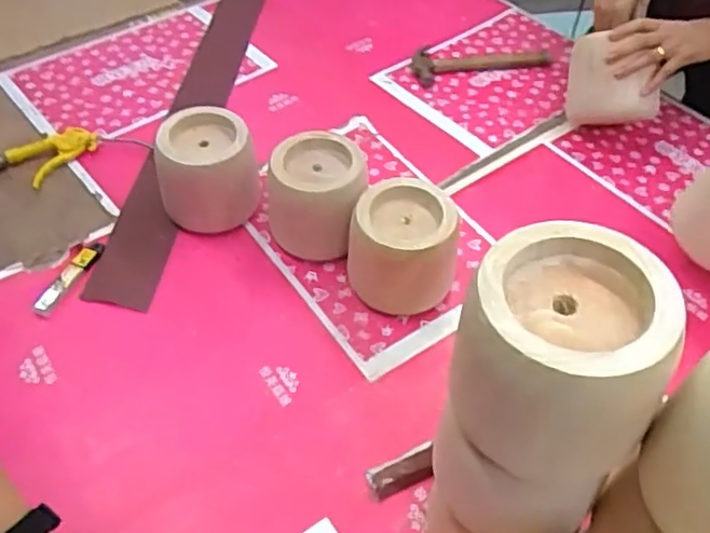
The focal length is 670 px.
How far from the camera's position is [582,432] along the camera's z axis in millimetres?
401

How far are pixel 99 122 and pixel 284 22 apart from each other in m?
0.404

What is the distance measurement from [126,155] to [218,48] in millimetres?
346

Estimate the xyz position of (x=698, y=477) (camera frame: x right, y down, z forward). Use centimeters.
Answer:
(19.7, 12.1, 38.3)

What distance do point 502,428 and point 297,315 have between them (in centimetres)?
46.7

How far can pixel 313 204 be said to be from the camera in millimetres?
862

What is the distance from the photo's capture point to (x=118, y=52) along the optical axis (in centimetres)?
120.7

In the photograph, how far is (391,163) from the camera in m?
1.044

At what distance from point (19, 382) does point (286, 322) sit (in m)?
0.323

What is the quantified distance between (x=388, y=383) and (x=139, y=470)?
0.298 meters

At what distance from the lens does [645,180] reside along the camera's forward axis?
3.480ft

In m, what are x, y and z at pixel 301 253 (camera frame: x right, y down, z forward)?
(-0.073, -0.018, 0.910)

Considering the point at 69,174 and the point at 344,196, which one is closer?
the point at 344,196

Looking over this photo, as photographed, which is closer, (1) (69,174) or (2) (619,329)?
(2) (619,329)

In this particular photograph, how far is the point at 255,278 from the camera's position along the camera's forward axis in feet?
2.950

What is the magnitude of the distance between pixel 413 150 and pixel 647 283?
73.0 centimetres

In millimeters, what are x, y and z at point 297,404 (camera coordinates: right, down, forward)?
(-68, 161, 781)

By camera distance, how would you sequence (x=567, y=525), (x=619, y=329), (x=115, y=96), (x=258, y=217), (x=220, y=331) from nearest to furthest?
(x=619, y=329) → (x=567, y=525) → (x=220, y=331) → (x=258, y=217) → (x=115, y=96)

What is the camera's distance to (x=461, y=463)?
50.5 cm

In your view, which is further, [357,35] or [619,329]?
[357,35]

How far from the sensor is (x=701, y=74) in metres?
1.142

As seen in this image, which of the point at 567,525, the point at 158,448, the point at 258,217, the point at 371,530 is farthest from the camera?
the point at 258,217

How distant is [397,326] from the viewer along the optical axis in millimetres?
852
